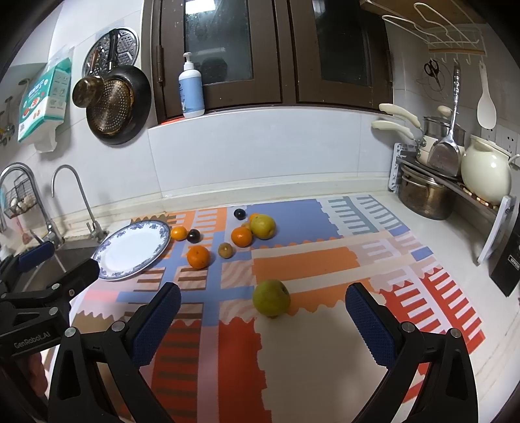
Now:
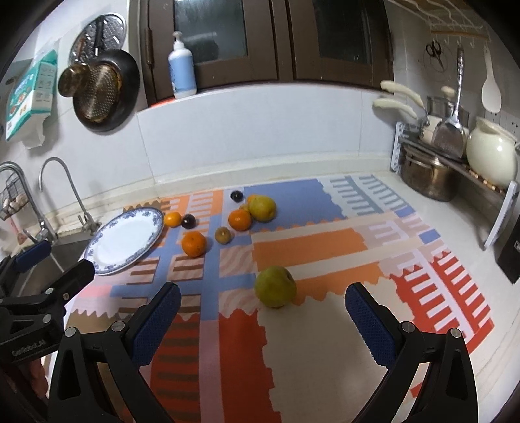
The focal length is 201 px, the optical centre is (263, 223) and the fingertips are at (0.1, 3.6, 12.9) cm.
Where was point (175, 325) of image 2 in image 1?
[177, 328]
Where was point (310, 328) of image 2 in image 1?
[302, 336]
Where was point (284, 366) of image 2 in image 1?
[277, 369]
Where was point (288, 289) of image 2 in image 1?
[283, 301]
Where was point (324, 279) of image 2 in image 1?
[316, 293]
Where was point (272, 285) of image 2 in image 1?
[268, 297]
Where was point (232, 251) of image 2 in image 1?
[233, 265]
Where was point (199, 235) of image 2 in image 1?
[203, 249]
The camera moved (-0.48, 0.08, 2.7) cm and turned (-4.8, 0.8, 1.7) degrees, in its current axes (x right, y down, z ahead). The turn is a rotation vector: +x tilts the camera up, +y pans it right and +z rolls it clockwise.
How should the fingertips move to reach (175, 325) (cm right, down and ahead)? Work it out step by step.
Match in image 1: (177, 328)
Lens distortion: too large to triangulate
Depth ≈ 21.3 cm
Right of the camera ≈ -11.1 cm
Down from the camera ≈ 12.8 cm
From the fingertips = (right, down, depth) - fingertips = (-11.1, 12.8, 21.3) - (0.1, 3.6, 12.9) = (-11.2, 9.2, 8.4) cm
Between the fingers? no
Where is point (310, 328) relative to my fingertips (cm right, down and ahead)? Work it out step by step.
Match in image 1: (302, 336)
Lens distortion: too large to triangulate
Depth ≈ 20.3 cm
Right of the camera ≈ 5.4 cm
Down from the camera ≈ 11.9 cm
From the fingertips = (right, down, depth) - fingertips = (5.4, 11.9, 20.3) - (0.1, 3.6, 12.9) = (5.3, 8.3, 7.4) cm
Between the fingers? no
